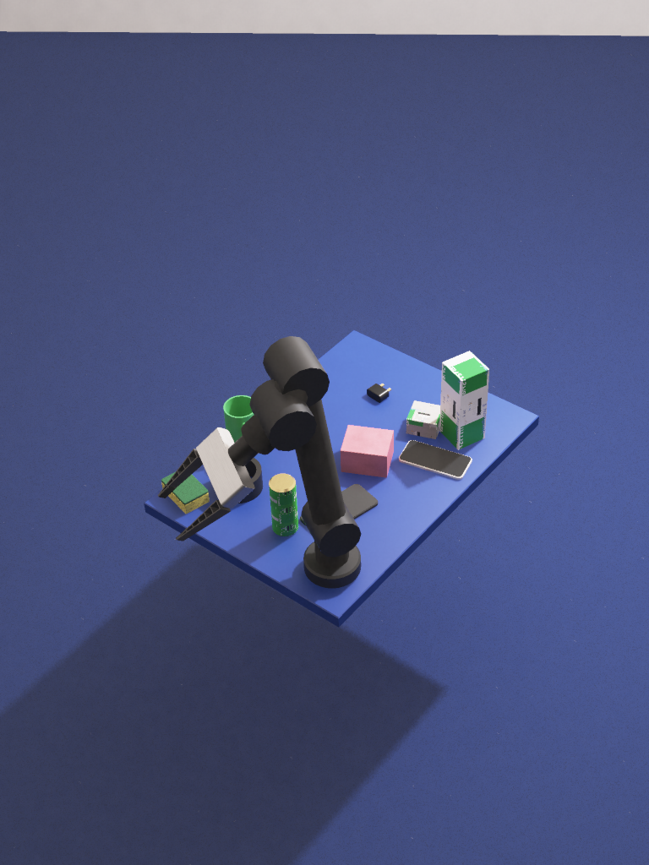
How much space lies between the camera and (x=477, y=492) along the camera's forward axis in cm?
377.8

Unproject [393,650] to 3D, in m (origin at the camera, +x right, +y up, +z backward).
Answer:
(0.169, -0.535, -3.388)

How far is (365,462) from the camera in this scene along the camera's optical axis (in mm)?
2878

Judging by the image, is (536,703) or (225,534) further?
(536,703)

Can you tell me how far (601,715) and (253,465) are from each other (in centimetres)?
105.2

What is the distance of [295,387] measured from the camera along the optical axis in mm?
2303

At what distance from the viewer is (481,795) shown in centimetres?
308.0

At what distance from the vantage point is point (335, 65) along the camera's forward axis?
18.340 feet

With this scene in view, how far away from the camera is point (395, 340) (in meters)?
4.275

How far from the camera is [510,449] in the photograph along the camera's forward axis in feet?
9.756

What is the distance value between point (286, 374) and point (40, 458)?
71.10 inches

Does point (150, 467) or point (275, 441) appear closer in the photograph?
point (275, 441)

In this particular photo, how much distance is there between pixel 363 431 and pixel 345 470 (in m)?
0.091

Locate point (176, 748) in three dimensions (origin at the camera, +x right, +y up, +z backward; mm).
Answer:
(-344, -732, -3197)

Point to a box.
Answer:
(367, 451)

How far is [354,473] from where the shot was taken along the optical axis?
2.906 m

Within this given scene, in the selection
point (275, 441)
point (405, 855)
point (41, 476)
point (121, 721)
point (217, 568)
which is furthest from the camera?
point (41, 476)

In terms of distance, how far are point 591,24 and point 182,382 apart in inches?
104.16
